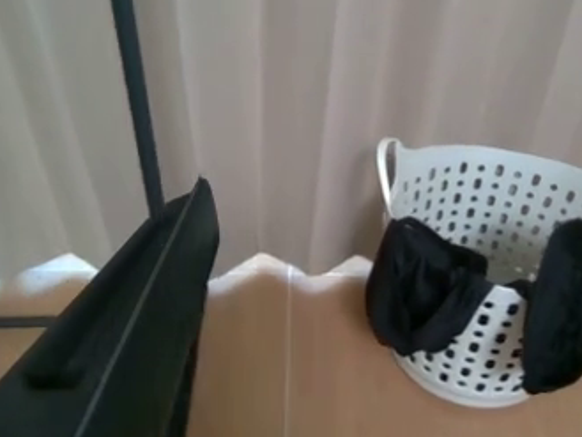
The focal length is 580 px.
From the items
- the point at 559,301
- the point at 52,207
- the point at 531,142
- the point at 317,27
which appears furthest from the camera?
the point at 52,207

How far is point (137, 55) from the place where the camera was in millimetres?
696

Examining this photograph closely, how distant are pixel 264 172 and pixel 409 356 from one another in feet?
1.450

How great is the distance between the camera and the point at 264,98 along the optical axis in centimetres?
101.6

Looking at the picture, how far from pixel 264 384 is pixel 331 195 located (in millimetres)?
361

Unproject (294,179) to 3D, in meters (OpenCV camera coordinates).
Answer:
(0.010, -0.071, 1.084)

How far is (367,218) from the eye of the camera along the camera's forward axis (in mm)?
1162

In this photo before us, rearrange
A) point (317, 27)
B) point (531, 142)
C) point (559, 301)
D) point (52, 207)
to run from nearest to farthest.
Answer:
1. point (559, 301)
2. point (317, 27)
3. point (531, 142)
4. point (52, 207)

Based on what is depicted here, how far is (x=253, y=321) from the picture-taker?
1151mm

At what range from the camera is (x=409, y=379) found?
3.408ft

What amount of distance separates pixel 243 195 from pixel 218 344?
0.924 ft

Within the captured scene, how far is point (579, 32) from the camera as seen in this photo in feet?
2.824

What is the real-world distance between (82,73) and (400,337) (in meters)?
0.628

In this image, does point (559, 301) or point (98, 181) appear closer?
point (559, 301)

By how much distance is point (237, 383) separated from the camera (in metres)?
1.036

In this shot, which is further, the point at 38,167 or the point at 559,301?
the point at 38,167

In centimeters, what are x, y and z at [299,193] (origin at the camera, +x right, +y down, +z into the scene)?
(1.9, -4.6, 109.3)

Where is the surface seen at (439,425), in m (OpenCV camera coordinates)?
(0.254, 0.356, 0.960)

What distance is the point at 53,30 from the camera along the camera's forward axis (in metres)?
0.891

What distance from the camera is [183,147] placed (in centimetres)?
101.2

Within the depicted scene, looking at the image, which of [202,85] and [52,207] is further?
[52,207]

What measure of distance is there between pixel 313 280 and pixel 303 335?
0.144 meters

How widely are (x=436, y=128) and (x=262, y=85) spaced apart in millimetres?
305
